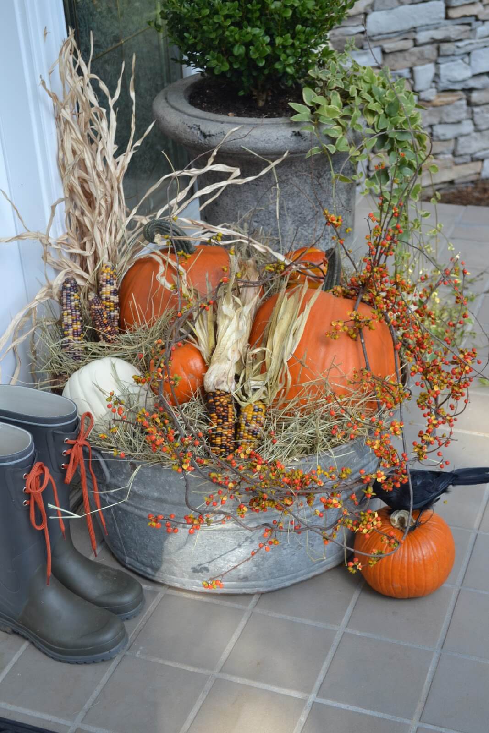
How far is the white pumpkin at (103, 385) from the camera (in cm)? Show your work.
Endpoints: (72, 401), (139, 370)
Physical span ≈ 17.9 cm
Span in pixels = sqrt((139 - 72)^2 + (401 - 370)^2) = 74 px
Focal length ≈ 750 px
Distance from the camera = focal length * physical span / span in pixels = 750 * 17.9 / 74 = 181.4 cm
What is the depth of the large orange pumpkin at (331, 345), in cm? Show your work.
Endpoints: (250, 343), (393, 343)
Physical span ≈ 34.0 cm
Span in pixels = 393 - 250 = 143 px
Distance from the camera = focal length * physical span / span in pixels = 750 * 34.0 / 143 = 178.3 cm
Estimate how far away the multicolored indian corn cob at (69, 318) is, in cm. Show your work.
Endpoints: (70, 277), (74, 359)
Physical span ≈ 21.7 cm
Span in pixels = sqrt((74 - 70)^2 + (359 - 277)^2) = 82 px
Distance from the camera = focal length * physical span / span in pixels = 750 * 21.7 / 82 = 198.5 cm
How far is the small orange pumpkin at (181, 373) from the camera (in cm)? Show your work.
Endpoints: (189, 342), (174, 405)
Physical span ≈ 15.6 cm
Span in pixels = sqrt((189 - 174)^2 + (405 - 342)^2) = 65 px
Distance from the camera = focal length * physical span / span in pixels = 750 * 15.6 / 65 = 180.0 cm
